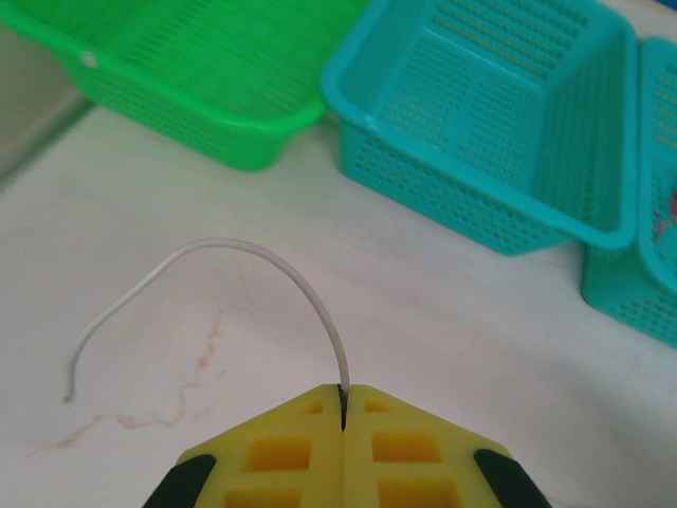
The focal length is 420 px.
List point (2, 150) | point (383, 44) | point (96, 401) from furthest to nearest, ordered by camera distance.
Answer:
point (383, 44)
point (2, 150)
point (96, 401)

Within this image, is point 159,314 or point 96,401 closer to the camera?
point 96,401

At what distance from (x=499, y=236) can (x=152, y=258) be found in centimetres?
28.8

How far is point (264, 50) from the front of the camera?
0.449 metres

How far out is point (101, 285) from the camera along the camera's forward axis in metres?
0.301

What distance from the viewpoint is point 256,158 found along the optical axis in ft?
1.143

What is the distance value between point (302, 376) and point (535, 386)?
19.6 cm

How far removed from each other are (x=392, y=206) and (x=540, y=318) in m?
0.168

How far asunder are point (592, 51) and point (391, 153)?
0.343 meters

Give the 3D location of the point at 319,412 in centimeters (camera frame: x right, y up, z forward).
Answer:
(-0.4, -3.0, 8.0)

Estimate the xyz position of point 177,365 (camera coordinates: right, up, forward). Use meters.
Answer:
(-0.113, -0.078, 0.288)

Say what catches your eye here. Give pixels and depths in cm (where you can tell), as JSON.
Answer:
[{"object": "pale bench", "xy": [455, 328], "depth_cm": 35.2}, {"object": "thin whitish wire", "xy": [243, 243]}]

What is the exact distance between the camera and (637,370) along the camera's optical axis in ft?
1.227

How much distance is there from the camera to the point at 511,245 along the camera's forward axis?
1.210 feet

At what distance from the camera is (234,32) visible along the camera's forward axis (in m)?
0.451

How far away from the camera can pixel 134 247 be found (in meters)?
0.320

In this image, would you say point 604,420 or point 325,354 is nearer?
point 325,354

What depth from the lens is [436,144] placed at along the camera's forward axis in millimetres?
442
